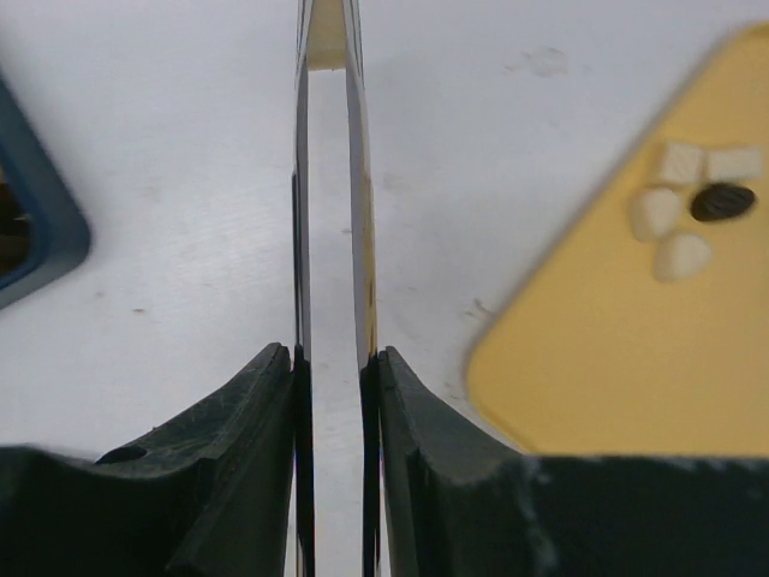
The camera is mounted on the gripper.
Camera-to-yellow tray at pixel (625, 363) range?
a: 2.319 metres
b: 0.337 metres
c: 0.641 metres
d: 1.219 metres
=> b
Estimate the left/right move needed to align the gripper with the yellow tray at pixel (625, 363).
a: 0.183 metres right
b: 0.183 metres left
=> a
